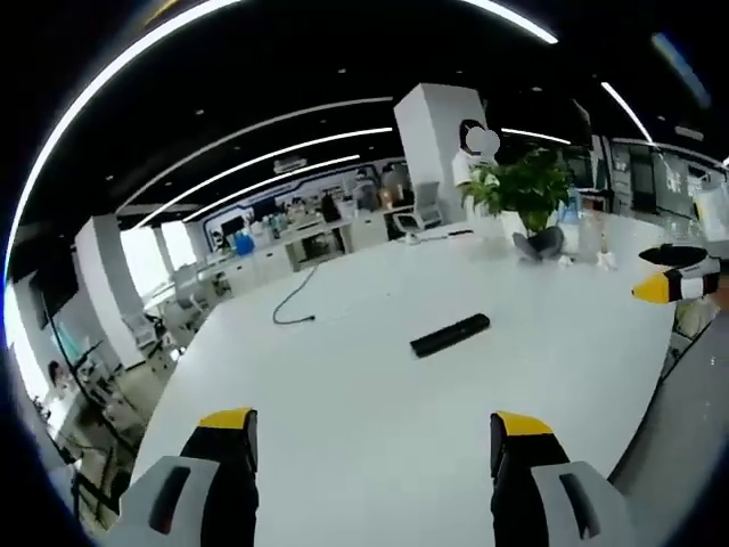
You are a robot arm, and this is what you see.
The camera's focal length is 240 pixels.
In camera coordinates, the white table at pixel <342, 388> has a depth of 1.2 ft.
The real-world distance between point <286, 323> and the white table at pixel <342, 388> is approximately 1.1 ft.
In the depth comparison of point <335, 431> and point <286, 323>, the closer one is point <335, 431>.
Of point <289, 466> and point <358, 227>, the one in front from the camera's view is point <289, 466>.
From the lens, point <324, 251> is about 15.7 ft away.
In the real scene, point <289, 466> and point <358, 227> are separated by 9.1 ft, point to point.
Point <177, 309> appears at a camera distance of 7.0 ft.
